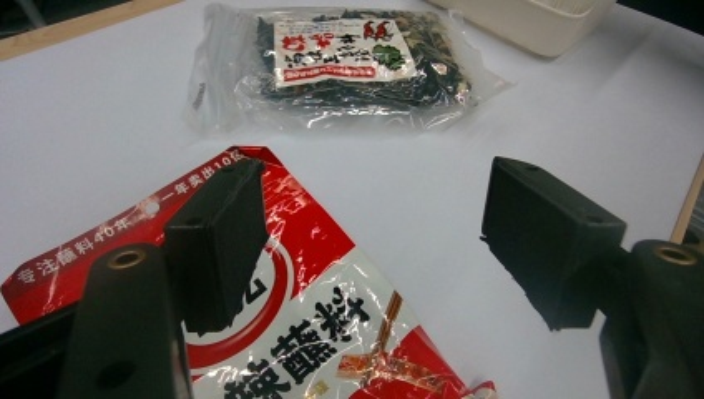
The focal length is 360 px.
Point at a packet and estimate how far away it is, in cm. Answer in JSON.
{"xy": [314, 68], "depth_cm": 30.6}
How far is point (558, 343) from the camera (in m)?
0.209
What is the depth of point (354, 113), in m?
0.292
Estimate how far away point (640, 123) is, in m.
0.340
